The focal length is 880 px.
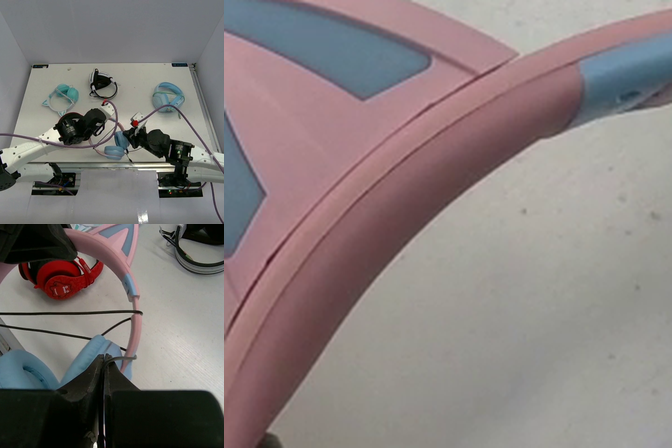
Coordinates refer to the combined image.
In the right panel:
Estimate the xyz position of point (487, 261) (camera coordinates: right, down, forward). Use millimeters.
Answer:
(13, 13, 320)

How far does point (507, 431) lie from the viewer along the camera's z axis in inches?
12.35

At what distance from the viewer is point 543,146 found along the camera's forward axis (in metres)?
0.321

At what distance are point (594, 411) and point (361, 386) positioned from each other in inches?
3.18

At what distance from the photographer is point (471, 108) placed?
0.120 metres

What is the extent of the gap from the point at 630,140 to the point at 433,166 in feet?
0.682

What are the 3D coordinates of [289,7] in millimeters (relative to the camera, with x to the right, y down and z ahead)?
(-21, -29, 120)

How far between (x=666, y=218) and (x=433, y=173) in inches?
8.15

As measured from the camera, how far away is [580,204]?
317 millimetres

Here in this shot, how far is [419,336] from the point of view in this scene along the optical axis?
32.1 centimetres

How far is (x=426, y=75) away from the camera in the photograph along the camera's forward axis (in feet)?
0.404

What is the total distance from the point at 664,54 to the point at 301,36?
0.047 m

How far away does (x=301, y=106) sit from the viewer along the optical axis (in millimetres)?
119

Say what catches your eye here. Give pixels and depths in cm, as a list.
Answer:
- pink headband (303, 254): 11.3 cm

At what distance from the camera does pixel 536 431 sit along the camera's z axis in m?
0.312
